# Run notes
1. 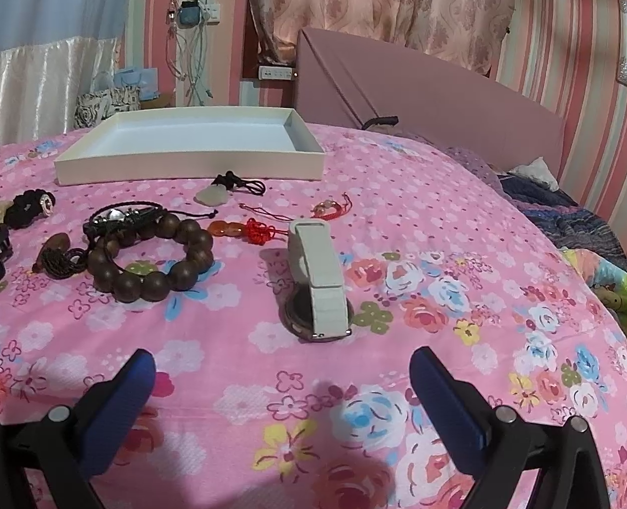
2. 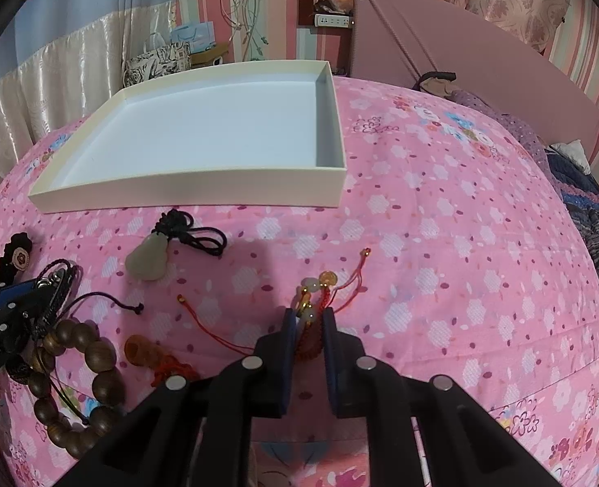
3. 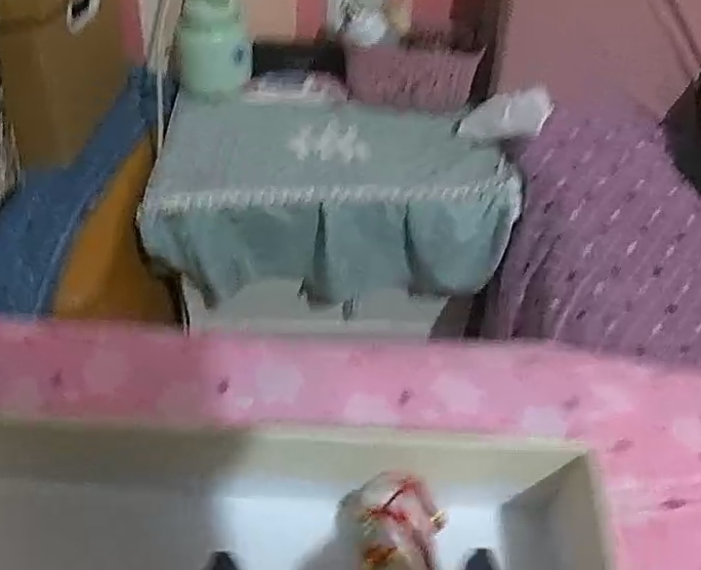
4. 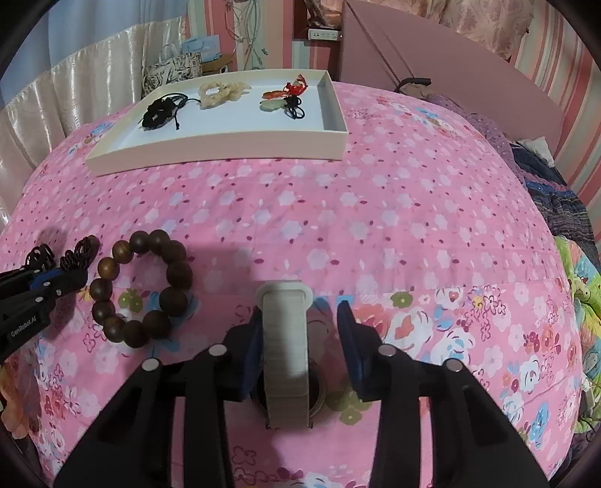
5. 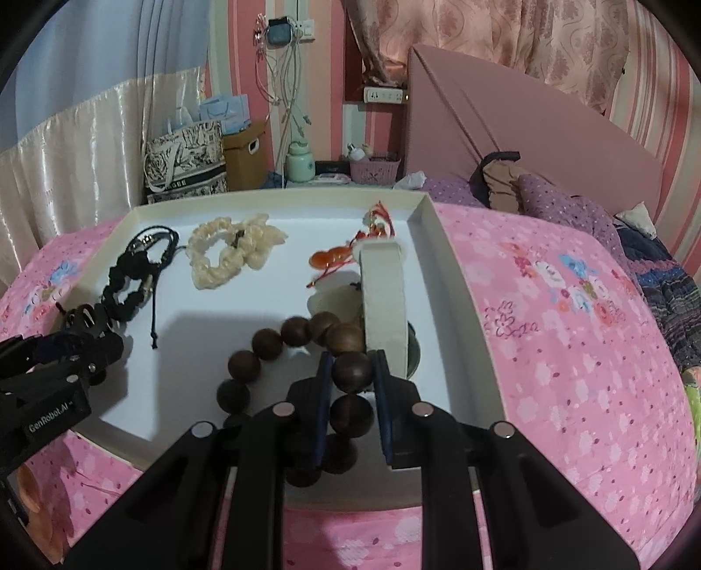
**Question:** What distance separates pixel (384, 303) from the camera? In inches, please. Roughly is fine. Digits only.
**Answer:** 5

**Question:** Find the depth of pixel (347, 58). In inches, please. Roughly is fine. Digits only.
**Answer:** 29

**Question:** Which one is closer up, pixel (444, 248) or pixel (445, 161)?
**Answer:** pixel (444, 248)

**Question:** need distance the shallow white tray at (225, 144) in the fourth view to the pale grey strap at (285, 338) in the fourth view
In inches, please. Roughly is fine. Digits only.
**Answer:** 7

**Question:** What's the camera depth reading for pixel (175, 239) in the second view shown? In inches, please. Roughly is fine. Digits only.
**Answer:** 6

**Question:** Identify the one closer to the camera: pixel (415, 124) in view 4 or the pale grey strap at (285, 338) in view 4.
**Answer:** pale grey strap at (285, 338) in view 4

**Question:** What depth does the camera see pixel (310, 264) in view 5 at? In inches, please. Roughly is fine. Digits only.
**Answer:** 8

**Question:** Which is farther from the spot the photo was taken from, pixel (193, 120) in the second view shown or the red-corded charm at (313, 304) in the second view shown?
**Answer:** pixel (193, 120) in the second view shown

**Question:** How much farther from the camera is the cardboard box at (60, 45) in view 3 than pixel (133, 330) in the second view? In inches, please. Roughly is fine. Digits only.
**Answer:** 23

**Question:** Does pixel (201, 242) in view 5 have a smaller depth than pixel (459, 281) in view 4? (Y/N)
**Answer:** N

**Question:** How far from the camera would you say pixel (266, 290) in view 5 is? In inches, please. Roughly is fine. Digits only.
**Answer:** 8

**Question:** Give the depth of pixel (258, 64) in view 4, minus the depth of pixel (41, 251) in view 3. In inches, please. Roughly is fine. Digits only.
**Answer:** 10

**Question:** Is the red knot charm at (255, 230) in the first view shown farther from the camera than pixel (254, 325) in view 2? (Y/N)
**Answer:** Y

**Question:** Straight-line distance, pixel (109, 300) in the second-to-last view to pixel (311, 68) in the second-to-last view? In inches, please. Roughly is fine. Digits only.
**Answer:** 51

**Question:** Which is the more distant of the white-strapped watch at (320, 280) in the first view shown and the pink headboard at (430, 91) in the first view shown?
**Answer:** pink headboard

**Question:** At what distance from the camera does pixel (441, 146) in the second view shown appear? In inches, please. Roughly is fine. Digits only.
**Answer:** 8

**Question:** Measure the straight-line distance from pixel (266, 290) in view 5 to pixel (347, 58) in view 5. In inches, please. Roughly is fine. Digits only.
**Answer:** 39

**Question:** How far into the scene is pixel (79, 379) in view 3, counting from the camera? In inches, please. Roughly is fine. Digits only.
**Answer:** 7

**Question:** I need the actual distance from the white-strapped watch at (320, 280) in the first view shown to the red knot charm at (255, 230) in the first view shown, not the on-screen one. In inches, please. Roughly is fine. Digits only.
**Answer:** 4

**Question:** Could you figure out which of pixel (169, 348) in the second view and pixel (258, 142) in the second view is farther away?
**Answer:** pixel (258, 142) in the second view

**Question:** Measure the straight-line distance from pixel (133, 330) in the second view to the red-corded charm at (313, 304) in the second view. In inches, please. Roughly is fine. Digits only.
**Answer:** 4

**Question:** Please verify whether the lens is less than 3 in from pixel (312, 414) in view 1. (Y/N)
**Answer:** N

